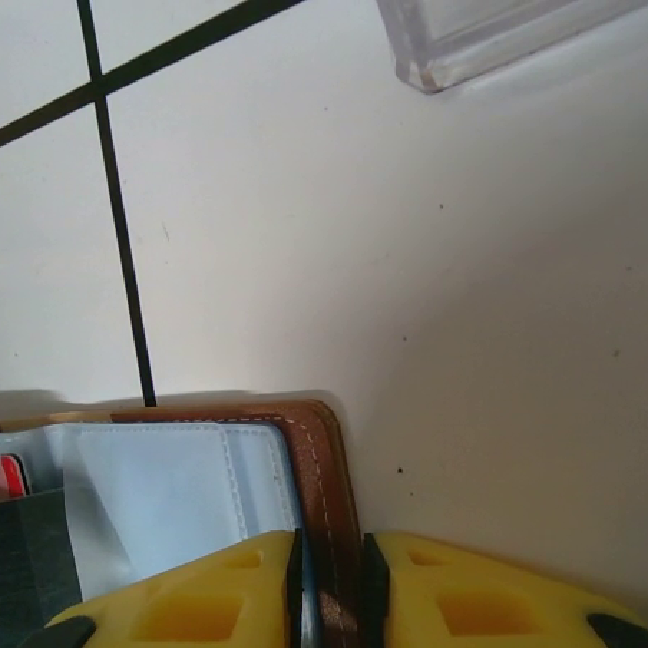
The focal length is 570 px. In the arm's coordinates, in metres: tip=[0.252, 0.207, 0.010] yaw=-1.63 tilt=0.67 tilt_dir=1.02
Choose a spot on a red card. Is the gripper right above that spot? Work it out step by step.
Red card: pixel (10, 473)
Where the gripper would land: (340, 559)
Offset right in the picture ~ -0.088 m
Offset up in the picture ~ 0.000 m
Picture right, in the arm's axes = (cos(yaw), sin(yaw)) = (cos(-1.63), sin(-1.63)) = (-0.059, -0.998)
Picture up, in the arm's axes = (-sin(yaw), cos(yaw)) = (0.998, -0.059)
Move = offset right * picture right + offset up * picture up = -0.088 * (-0.059, -0.998) + 0.000 * (0.998, -0.059) = (0.005, 0.088) m
Target = tip + move = (0.252, 0.207) + (0.005, 0.088) = (0.257, 0.295) m
Distance to move = sqrt(0.005**2 + 0.088**2) = 0.088 m
Lined up (within 0.02 m)? 0.088 >= 0.02, so no
